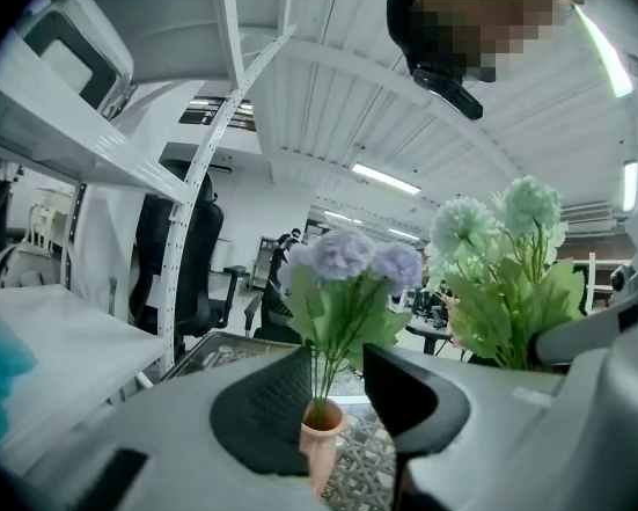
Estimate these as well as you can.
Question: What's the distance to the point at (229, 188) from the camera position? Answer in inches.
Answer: 144.2

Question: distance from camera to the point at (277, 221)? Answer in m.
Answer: 4.029

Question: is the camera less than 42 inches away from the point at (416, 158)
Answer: no

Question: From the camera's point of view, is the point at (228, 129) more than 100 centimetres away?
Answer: yes

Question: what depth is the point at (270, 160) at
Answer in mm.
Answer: 3132

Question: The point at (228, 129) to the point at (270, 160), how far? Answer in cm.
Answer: 110.1

